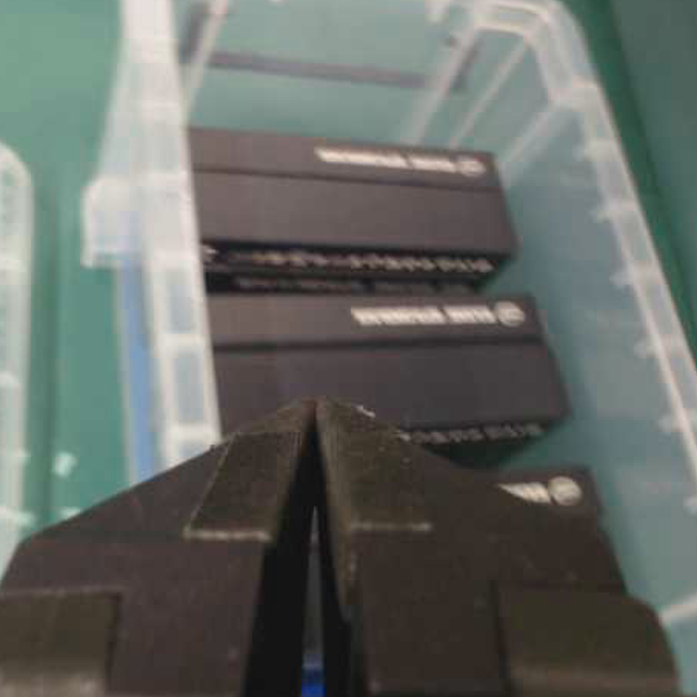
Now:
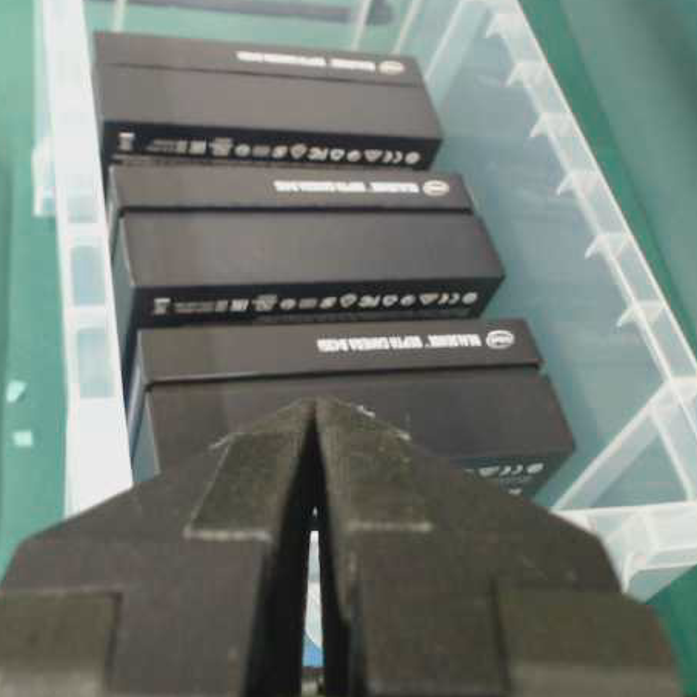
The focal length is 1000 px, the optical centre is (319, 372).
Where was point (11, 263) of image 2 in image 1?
[60, 321]
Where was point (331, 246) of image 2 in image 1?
[410, 387]
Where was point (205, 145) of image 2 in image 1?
[283, 255]
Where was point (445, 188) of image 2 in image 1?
[521, 317]
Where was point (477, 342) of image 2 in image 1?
[547, 497]
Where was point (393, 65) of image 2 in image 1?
[472, 165]
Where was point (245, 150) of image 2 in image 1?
[321, 261]
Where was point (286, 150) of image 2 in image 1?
[362, 261]
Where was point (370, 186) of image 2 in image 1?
[447, 315]
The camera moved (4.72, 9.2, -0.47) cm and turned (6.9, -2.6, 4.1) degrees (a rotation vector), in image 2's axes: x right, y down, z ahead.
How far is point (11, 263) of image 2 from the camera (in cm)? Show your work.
Match in image 1: (60, 321)
Lens distortion: small
Without the rotation = (60, 321) rotated by (-6.9, 2.6, -4.1) degrees = (109, 458)
Parallax in y = 458 - 263 = 195 px
Pixels from centre = 458 - 372 = 86 px
Depth = (focal length * move down - pixels from centre * move ahead) / parallax = (1000 * 9.2 - 86 * (-0.47)) / 195 = (9200 - (-40.42)) / 195 = 9240.42 / 195 = 47.4 cm
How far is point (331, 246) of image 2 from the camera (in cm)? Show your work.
Match in image 1: (410, 387)
Lens distortion: small
Without the rotation = (410, 387) rotated by (-6.9, 2.6, -4.1) degrees = (462, 500)
Parallax in y = 500 - 246 = 254 px
Pixels from centre = 500 - 372 = 128 px
Depth = (focal length * move down - pixels from centre * move ahead) / parallax = (1000 * 9.2 - 128 * (-0.47)) / 254 = (9200 - (-60.16)) / 254 = 9260.16 / 254 = 36.5 cm
